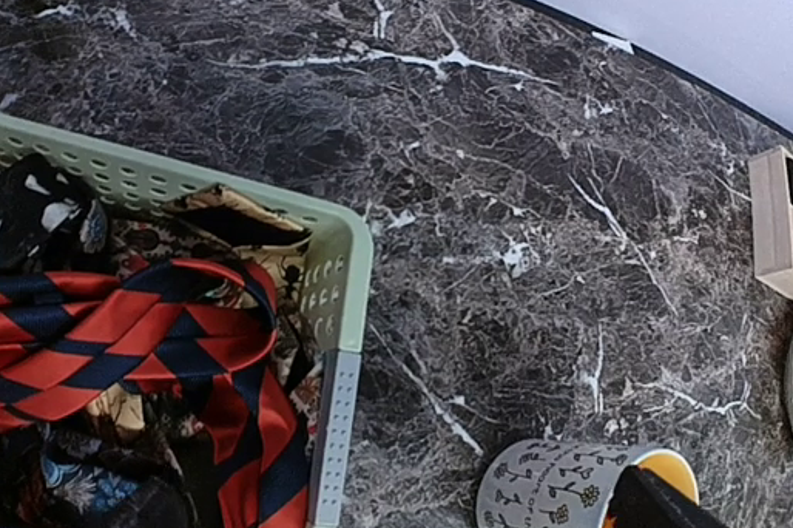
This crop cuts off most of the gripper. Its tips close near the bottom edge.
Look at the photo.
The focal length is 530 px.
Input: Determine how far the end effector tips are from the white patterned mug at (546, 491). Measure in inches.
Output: 8.1in.
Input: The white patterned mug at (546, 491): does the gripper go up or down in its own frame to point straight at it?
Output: Down.
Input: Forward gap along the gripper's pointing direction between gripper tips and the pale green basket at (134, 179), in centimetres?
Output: 15.2cm.
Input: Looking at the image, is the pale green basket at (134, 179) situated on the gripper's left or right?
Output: Left.
